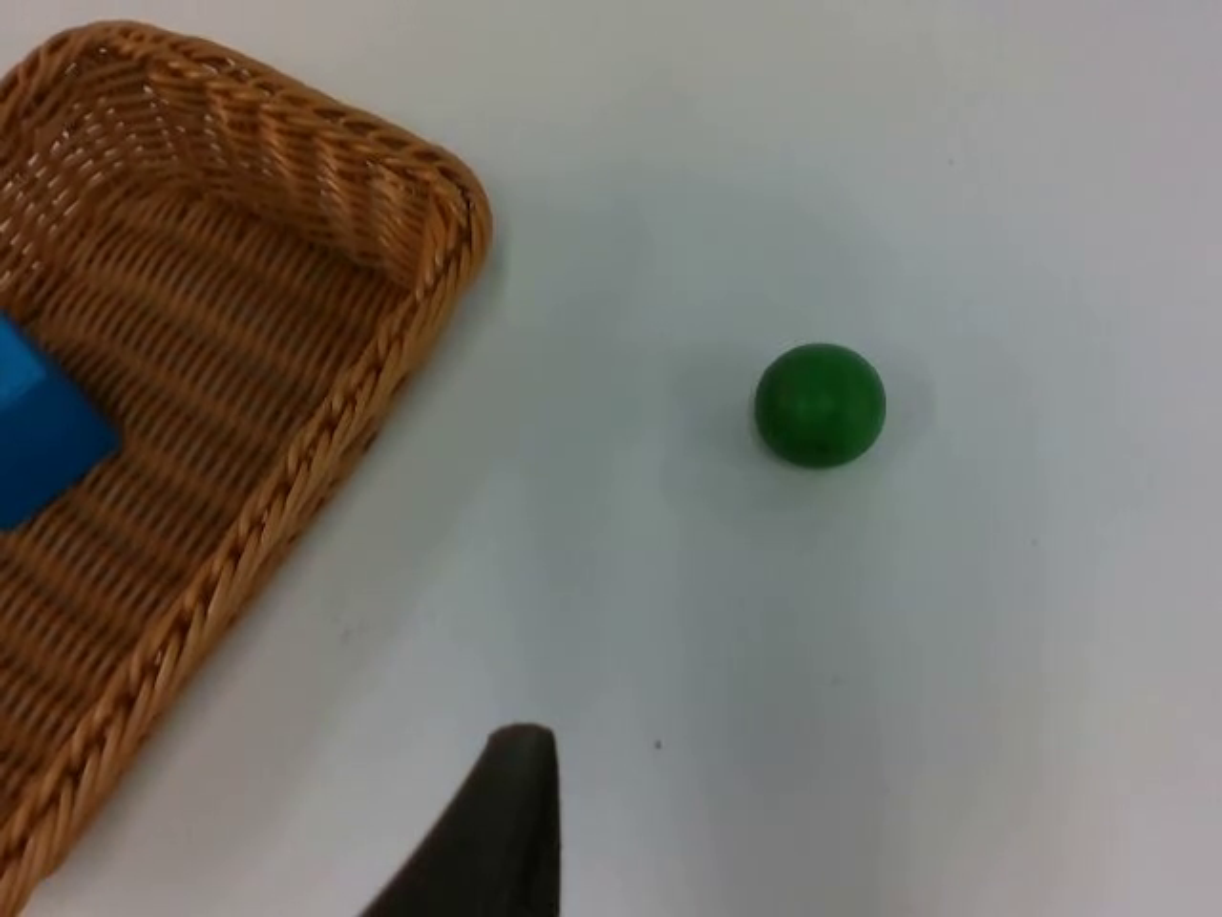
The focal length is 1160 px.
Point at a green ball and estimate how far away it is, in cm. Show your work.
Position in the image: (821, 400)
Opposite edges: (755, 405), (884, 405)
Apparent size = 884 − 755 = 129 px
True size ≈ 4.3 cm
Depth = focal length × true size / apparent size = 1160 × 4.3 / 129 = 38.7 cm
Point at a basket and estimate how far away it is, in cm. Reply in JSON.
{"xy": [235, 253], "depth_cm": 44.0}
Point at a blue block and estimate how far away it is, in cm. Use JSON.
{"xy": [52, 434], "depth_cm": 37.9}
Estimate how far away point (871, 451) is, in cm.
41.4
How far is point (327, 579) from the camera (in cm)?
39.9
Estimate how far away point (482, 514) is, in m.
0.407
